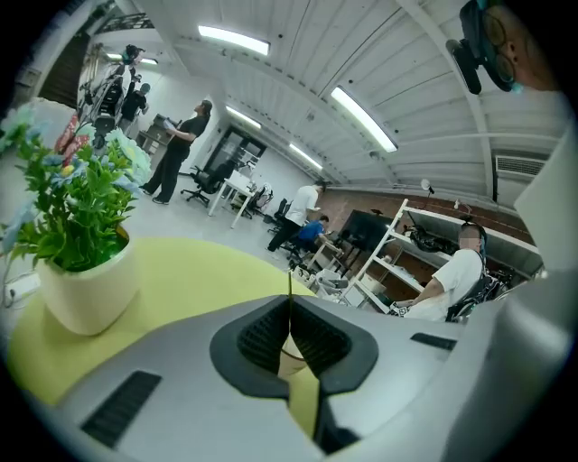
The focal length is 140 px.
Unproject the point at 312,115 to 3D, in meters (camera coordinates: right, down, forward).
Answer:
(0.602, -2.745, 2.735)

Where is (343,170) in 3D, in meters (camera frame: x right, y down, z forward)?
(2.011, -2.144, 4.542)

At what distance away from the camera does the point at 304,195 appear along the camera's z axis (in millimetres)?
2326

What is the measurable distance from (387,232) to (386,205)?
1680mm

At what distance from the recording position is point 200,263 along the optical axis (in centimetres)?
27.2

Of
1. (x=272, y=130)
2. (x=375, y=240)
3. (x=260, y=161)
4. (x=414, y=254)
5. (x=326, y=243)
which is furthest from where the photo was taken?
(x=260, y=161)

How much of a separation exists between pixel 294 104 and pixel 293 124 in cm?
91.9

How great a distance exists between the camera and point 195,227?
1896mm

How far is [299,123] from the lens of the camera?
3.308 metres

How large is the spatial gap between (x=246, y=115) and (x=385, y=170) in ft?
13.935

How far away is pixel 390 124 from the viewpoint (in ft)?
5.423

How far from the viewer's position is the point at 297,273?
2244 millimetres

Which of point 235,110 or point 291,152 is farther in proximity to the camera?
point 291,152

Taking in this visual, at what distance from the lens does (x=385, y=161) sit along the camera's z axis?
2.648 meters

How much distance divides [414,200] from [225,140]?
6.792m

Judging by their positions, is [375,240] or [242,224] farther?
[242,224]

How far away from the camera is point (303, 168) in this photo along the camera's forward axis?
5.648 metres
